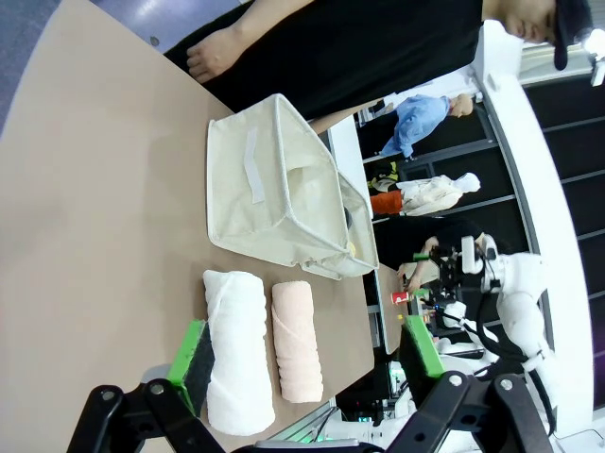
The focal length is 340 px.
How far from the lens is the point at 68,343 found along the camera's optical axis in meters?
0.249

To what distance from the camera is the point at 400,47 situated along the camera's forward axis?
57.0cm

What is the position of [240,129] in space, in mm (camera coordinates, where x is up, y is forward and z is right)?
(162, 519, -95)

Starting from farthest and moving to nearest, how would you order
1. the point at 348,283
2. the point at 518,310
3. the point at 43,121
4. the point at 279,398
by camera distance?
the point at 348,283
the point at 518,310
the point at 279,398
the point at 43,121

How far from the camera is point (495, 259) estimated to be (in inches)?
26.92

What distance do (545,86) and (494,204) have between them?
1.900m

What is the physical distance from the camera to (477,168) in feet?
12.672

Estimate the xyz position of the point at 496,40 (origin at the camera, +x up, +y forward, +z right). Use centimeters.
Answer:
(221.8, 304.7, 226.2)

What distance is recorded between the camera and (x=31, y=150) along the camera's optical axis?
24.6 cm

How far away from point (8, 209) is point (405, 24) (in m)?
0.658

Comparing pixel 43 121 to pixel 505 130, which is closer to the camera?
pixel 43 121

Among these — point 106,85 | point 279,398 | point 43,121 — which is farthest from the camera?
point 279,398

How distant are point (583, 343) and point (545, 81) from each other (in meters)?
3.373

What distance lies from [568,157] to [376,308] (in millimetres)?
3360

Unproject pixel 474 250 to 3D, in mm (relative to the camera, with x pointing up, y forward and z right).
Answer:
(-40, 677, 376)

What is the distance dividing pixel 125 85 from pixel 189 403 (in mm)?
415

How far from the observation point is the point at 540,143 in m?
3.389

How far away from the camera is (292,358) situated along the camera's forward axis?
547 mm

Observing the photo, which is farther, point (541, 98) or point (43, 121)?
point (541, 98)

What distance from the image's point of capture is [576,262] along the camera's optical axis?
297.0 cm

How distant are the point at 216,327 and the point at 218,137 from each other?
30.2 centimetres

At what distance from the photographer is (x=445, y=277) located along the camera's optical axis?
739 mm

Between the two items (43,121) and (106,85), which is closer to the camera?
(43,121)
